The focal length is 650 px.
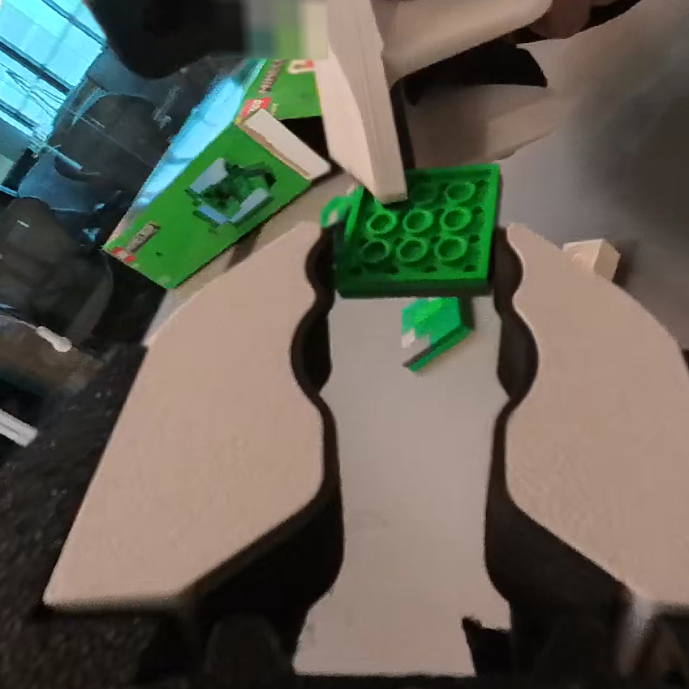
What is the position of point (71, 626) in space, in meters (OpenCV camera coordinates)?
(-0.024, 0.025, 0.066)

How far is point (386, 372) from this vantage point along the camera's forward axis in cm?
27.9

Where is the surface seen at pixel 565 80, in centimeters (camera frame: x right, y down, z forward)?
(10.2, -12.2, 28.1)

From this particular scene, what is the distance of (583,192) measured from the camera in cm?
23.2

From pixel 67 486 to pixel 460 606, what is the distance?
13.9cm

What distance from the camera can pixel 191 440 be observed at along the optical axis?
0.271 ft

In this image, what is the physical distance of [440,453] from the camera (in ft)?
0.742

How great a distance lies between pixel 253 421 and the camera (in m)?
0.084

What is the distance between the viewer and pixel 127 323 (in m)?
3.225

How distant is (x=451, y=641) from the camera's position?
185mm

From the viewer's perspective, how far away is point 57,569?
0.231 feet

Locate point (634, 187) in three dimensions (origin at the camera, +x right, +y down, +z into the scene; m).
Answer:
(0.100, -0.054, 0.211)

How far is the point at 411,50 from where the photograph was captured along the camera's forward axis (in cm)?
14.1
